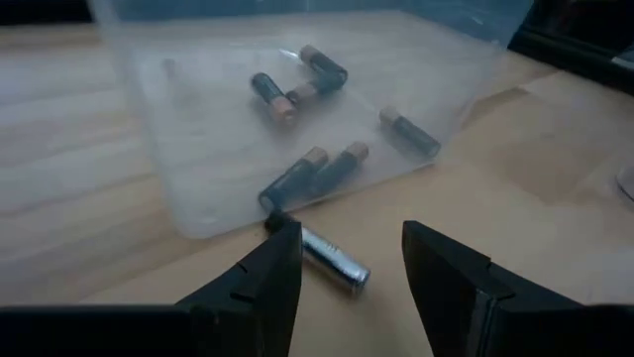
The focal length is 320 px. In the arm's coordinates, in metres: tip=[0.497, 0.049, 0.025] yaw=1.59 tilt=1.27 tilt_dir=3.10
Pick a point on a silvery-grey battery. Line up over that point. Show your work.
Silvery-grey battery: at (338, 264)
Where the gripper would land: (339, 260)
Offset right in the image ≈ -0.001 m
Offset up in the image ≈ 0.000 m
Image right, in the arm's axes = (cos(yaw), sin(yaw)) = (cos(1.59), sin(1.59)) = (-0.019, 1.000)
Image up, in the arm's axes = (-sin(yaw), cos(yaw)) = (-1.000, -0.019)
Move = offset right · image right + offset up · image up = -0.001 · (-0.019, 1.000) + 0.000 · (-1.000, -0.019) = (0.000, -0.001) m
New position = tip + move = (0.497, 0.049) + (0.000, -0.001) = (0.497, 0.048) m
Distance to move = √(0.000² + (-0.001)²) = 0.001 m
Lined up before the move (within 0.02 m)? 0.001 < 0.02, so yes
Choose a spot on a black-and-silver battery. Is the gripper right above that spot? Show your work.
Black-and-silver battery: at (291, 183)
Where the gripper would land: (339, 260)
Offset right in the image ≈ -0.021 m
Offset up in the image ≈ 0.035 m
Image right, in the arm's axes = (cos(yaw), sin(yaw)) = (cos(1.59), sin(1.59)) = (-0.019, 1.000)
Image up, in the arm's axes = (-sin(yaw), cos(yaw)) = (-1.000, -0.019)
Move = offset right · image right + offset up · image up = -0.021 · (-0.019, 1.000) + 0.035 · (-1.000, -0.019) = (-0.035, -0.022) m
New position = tip + move = (0.497, 0.049) + (-0.035, -0.022) = (0.462, 0.027) m
Distance to move = √((-0.035)² + (-0.022)²) = 0.041 m
Lined up (within 0.02 m)? 0.041 ≥ 0.02, so no
